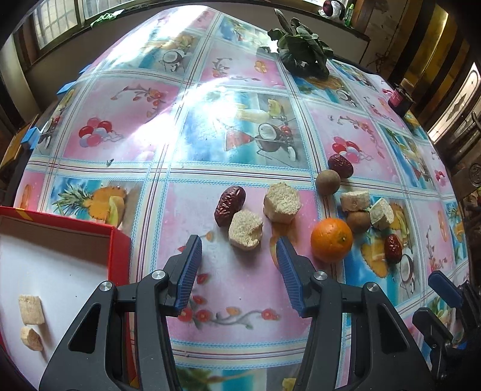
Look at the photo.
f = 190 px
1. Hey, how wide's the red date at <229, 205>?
17 mm
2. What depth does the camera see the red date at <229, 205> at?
130 mm
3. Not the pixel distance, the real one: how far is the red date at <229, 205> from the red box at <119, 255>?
86 mm
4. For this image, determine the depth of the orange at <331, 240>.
113 mm
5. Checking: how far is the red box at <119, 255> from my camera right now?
100 mm
